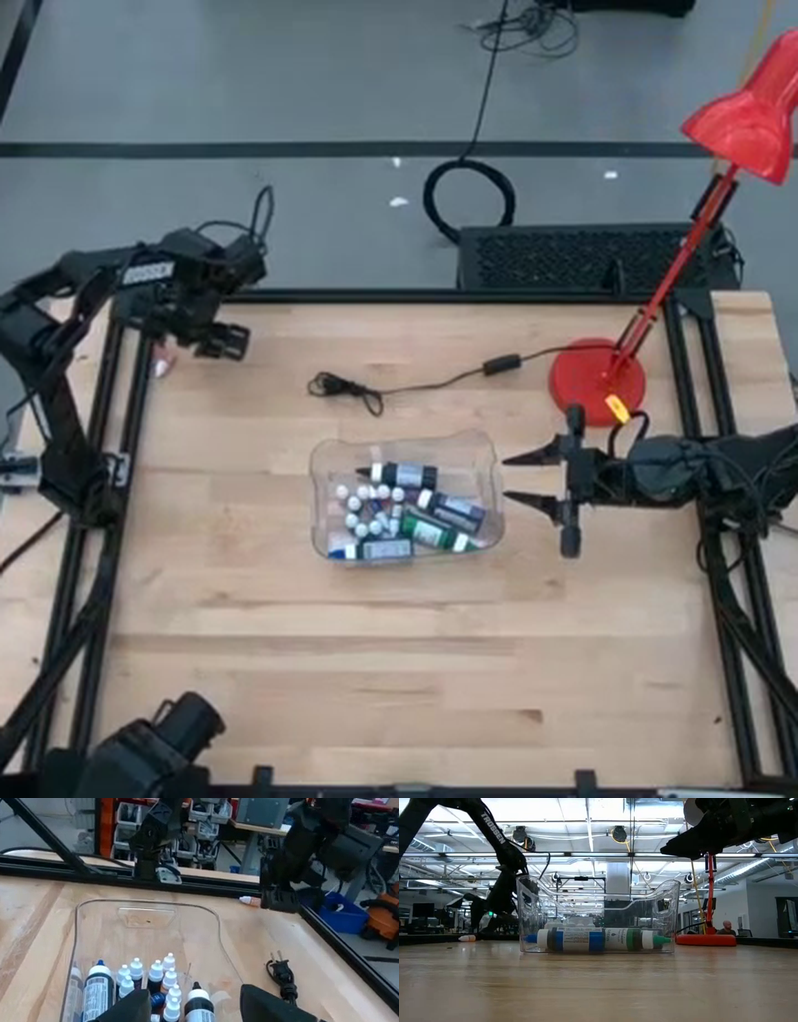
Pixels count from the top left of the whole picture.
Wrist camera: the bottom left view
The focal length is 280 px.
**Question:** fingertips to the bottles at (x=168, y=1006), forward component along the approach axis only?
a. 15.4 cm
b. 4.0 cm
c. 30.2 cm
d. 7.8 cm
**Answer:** a.

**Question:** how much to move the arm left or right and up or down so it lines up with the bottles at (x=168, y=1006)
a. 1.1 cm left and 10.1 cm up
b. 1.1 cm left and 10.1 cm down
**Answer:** b.

